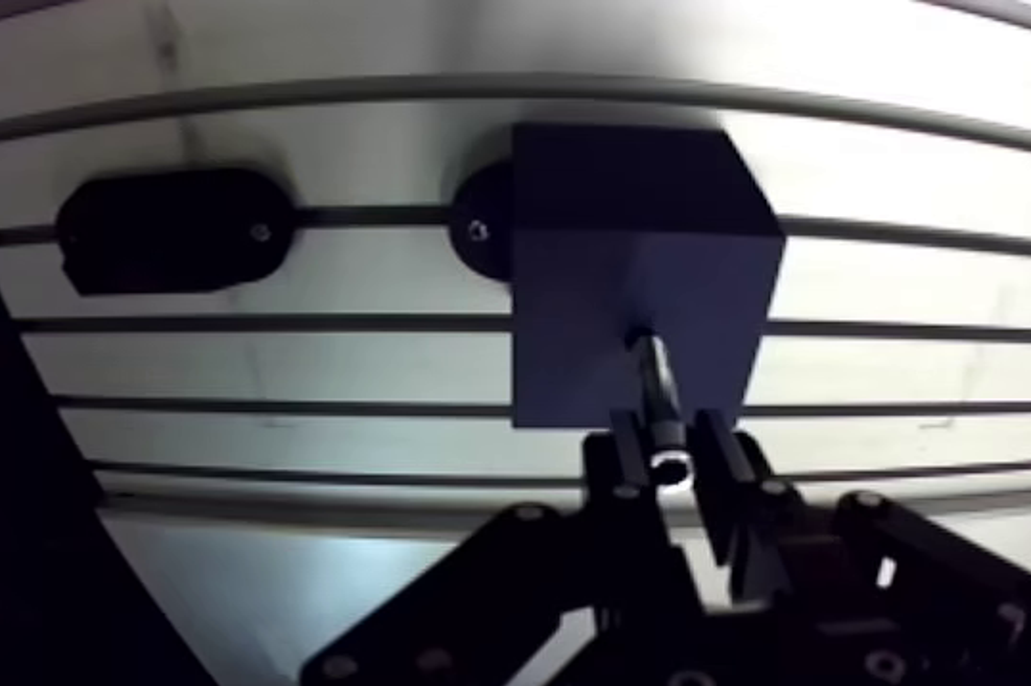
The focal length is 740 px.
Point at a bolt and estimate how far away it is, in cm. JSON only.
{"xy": [654, 389], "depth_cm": 18.0}
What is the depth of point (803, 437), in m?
0.35
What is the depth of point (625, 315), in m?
0.21
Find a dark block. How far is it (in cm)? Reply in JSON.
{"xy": [629, 230], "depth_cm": 18.8}
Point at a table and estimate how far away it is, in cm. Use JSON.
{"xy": [993, 288], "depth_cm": 28.4}
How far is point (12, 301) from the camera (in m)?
0.28
